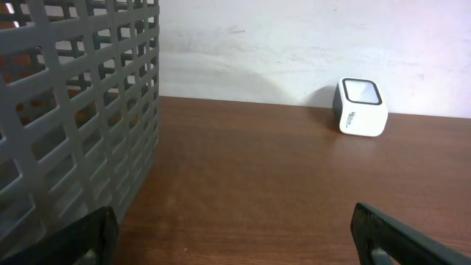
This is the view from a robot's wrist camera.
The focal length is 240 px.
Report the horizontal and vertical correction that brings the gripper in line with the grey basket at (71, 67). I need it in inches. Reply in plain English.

4.0 inches to the left and 1.8 inches up should do it.

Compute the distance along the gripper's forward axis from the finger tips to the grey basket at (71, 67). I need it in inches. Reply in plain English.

The grey basket at (71, 67): 3.0 inches.

